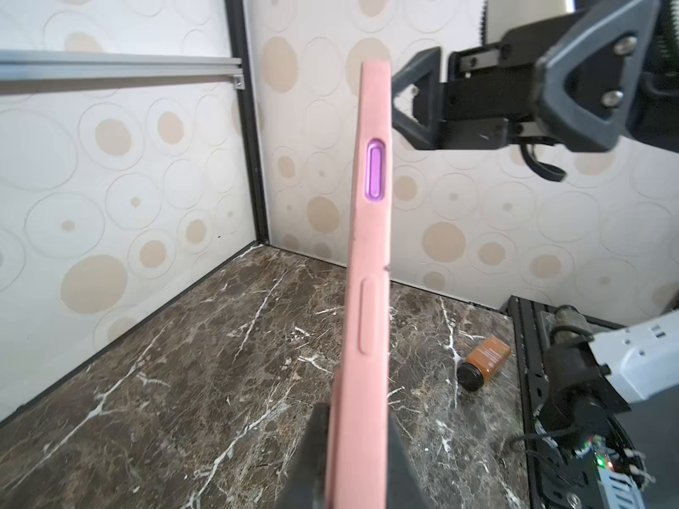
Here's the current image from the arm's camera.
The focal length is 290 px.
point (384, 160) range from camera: 8.5 cm
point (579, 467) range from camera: 37.6 cm
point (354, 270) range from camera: 7.3 cm
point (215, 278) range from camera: 72.0 cm
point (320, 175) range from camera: 76.2 cm
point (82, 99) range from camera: 46.4 cm
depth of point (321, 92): 66.4 cm
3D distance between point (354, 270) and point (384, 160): 3.4 cm
